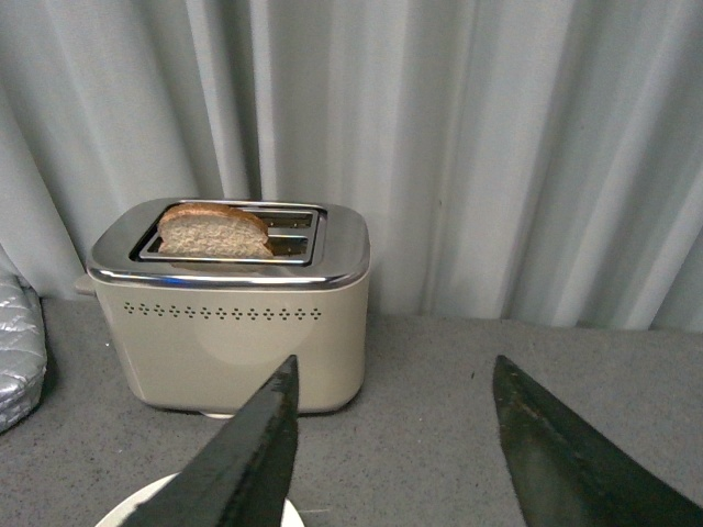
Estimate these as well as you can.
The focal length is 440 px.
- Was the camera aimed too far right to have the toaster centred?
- Yes
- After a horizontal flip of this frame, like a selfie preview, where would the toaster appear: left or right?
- Right
